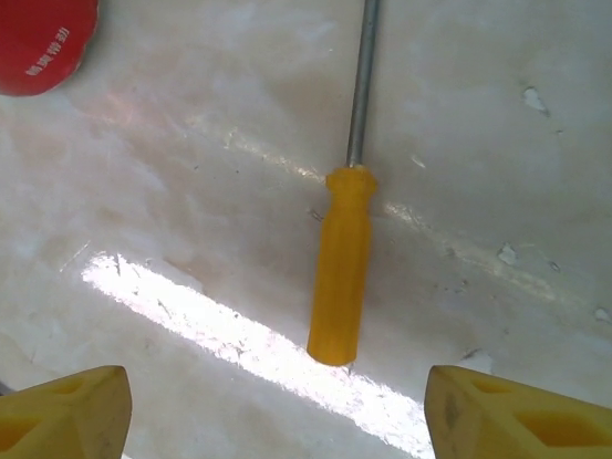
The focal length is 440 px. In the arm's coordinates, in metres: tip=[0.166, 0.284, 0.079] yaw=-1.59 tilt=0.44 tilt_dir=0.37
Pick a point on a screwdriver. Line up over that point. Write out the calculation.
Screwdriver: pixel (341, 269)
Going straight down, the gripper lands at: (307, 316)
Offset right in the picture ≈ 0.012 m
Offset up in the picture ≈ 0.017 m
Picture right, in the arm's axes = (cos(yaw), sin(yaw)) = (cos(-1.59), sin(-1.59)) = (-0.019, -1.000)
Picture up, in the arm's axes = (-sin(yaw), cos(yaw)) = (1.000, -0.019)
Move = offset right × picture right + offset up × picture up = 0.012 × (-0.019, -1.000) + 0.017 × (1.000, -0.019) = (0.017, -0.012) m
Goal = tip + move = (0.166, 0.284) + (0.017, -0.012) = (0.183, 0.272) m
Distance to move = √(0.017² + (-0.012)²) = 0.021 m
Lined up already (within 0.02 m)? 0.021 ≥ 0.02, so no
